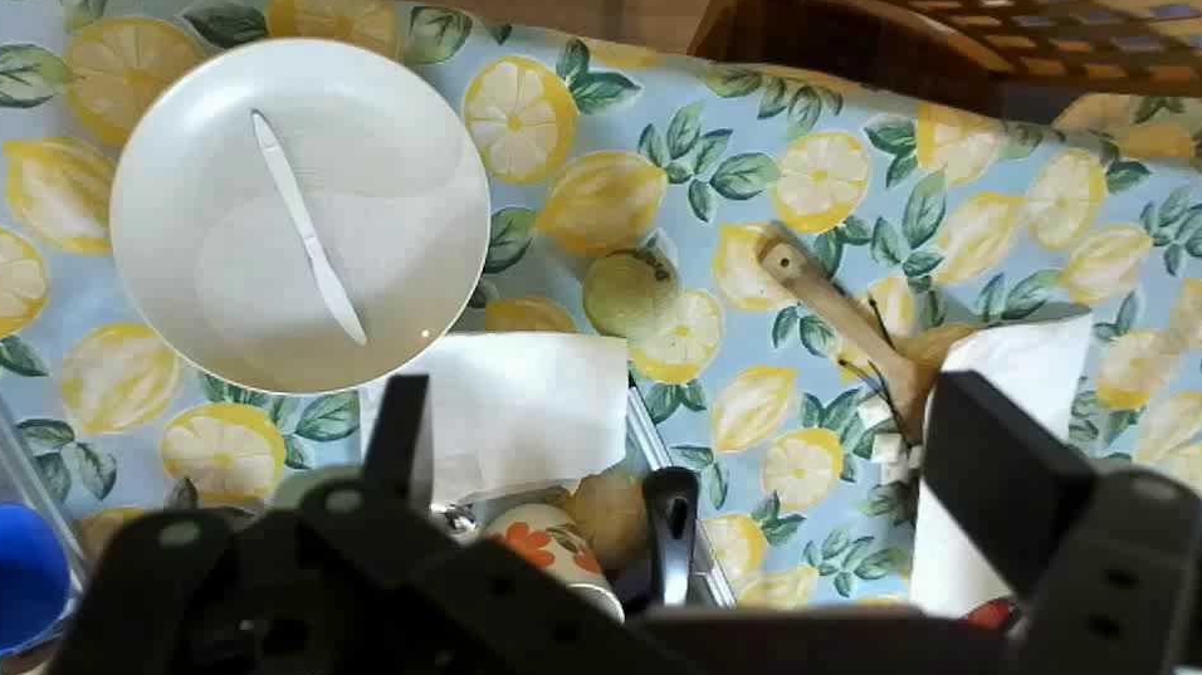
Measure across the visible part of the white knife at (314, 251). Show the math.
Actual size ≈ 15.8 cm
Opposite edges: (251, 111), (356, 342)
Size in pixels = √((356 - 251)² + (342 - 111)²) = 254 px
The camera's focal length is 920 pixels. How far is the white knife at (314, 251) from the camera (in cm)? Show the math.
Distance from the camera = focal length · actual size / size in pixels = 920 · 15.8 / 254 = 57.2 cm
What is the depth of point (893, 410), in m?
0.743
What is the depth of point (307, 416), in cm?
61.7
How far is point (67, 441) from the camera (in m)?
0.581
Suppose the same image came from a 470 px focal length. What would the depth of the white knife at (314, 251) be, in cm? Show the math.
Distance from the camera = focal length · actual size / size in pixels = 470 · 15.8 / 254 = 29.2 cm
